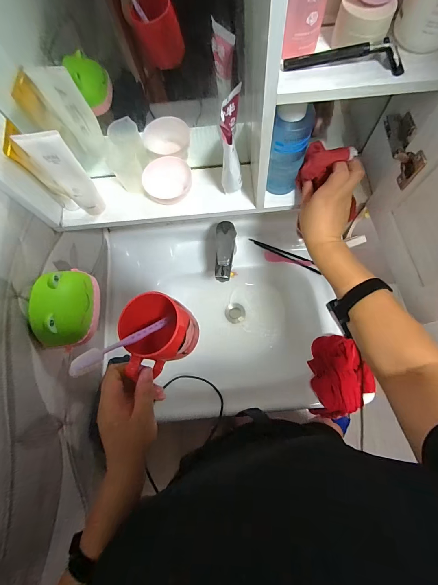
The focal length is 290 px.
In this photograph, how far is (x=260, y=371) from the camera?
33.29 inches

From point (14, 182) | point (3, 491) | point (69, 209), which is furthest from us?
point (69, 209)

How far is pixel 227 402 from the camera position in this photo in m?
0.86

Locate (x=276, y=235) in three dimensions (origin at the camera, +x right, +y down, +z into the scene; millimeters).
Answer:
(161, -162, 783)

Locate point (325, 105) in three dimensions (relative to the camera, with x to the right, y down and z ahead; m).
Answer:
(0.191, -0.336, 0.482)

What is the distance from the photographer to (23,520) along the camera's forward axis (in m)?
0.42

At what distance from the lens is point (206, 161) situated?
50.3cm

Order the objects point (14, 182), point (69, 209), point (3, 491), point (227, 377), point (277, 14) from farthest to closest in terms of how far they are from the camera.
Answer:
point (227, 377)
point (69, 209)
point (14, 182)
point (3, 491)
point (277, 14)

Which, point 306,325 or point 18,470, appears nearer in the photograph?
point 18,470

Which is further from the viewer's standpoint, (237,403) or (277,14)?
(237,403)

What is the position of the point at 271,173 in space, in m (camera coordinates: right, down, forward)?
(0.087, -0.195, 0.453)

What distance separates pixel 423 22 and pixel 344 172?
0.17 meters

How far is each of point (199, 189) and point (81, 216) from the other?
224mm

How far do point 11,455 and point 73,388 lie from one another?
0.14m

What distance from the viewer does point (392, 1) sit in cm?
25.5

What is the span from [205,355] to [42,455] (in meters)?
0.45

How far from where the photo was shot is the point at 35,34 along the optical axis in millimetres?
523

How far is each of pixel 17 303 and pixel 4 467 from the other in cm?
21.0

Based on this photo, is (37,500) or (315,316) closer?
(37,500)

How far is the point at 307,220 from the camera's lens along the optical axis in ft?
1.47

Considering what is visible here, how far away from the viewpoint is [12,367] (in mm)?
418

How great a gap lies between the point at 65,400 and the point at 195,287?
41.2 centimetres

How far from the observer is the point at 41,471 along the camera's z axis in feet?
1.53
